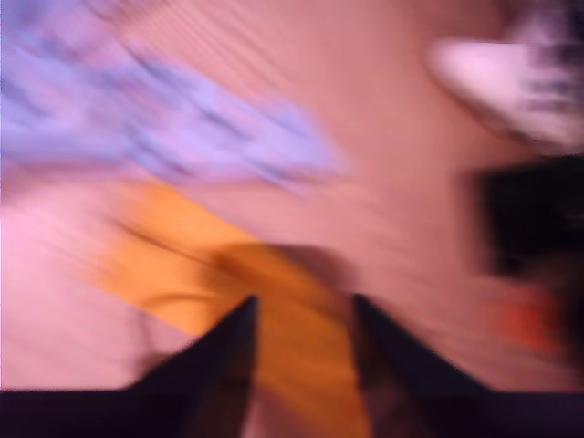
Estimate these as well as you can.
### how far is it the spot at pixel (487, 378) to the mustard sock at pixel (301, 365)
Say it as you would aloud.
Seventeen centimetres

### how far is it the spot at pixel (15, 256) to the spot at pixel (296, 358)
Say it as you would aloud.
Seventeen centimetres

### how far is it the spot at pixel (26, 120) to the spot at pixel (378, 424)
Say it as you would aloud.
Twenty-two centimetres

### how far is it the spot at pixel (210, 423) to the spot at pixel (507, 142)
Say it as you would aloud.
Thirty-six centimetres

### I want to know how far the mustard sock at pixel (301, 365) is from the camera. Say it as you would aloud.
Twenty-seven centimetres

### Please report the distance between the lens and the spot at pixel (487, 378). Say it as you would aloud.
Thirty-four centimetres

### What's the z-distance of the spot at pixel (210, 423) from the camera? Say it as you would aloud.
Eight centimetres

